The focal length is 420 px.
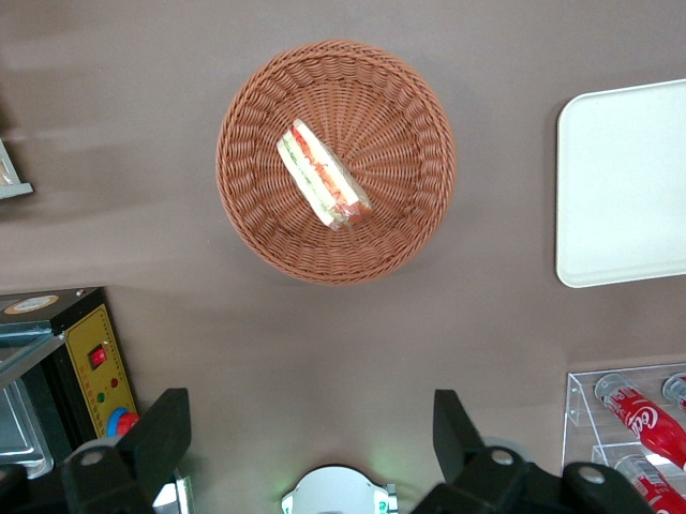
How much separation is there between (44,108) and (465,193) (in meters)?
0.570

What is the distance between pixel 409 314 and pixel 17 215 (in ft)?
1.910

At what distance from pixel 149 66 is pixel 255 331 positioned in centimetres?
38.9

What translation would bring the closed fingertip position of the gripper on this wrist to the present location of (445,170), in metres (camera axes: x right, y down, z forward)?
(0.132, -0.163, 0.338)

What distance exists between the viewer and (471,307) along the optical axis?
62.3cm

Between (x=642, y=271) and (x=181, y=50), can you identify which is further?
(x=642, y=271)

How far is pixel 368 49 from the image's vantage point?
46.4 cm

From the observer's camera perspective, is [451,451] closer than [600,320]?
Yes

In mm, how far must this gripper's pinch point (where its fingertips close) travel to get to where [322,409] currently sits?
553

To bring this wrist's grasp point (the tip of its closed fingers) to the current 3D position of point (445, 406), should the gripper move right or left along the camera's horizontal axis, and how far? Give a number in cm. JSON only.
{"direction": "right", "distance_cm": 4.4}

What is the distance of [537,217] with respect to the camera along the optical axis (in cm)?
58.0

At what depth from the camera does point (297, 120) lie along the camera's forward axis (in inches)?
19.99

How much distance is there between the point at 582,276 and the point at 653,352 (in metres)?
0.185

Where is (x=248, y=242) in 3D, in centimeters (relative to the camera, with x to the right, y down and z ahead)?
(-12.7, -2.6, 53.9)

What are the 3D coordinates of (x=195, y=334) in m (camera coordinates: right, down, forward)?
(-0.233, 0.112, 0.642)

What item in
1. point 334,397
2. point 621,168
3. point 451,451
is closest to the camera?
point 451,451

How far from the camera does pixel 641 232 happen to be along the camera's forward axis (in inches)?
22.99

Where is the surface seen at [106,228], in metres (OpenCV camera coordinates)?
(-0.342, -0.049, 0.591)

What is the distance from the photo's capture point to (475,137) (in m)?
0.547

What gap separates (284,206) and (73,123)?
0.298m

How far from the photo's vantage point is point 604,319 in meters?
0.628

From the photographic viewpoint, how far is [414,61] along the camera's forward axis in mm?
520

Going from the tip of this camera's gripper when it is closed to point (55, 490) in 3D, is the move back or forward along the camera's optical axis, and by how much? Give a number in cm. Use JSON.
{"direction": "back", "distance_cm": 6.4}

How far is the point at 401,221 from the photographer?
563 mm

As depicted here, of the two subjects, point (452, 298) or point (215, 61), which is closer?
point (215, 61)

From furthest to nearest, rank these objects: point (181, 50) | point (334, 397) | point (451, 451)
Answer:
point (334, 397) > point (181, 50) > point (451, 451)

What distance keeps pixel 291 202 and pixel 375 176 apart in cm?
11.9
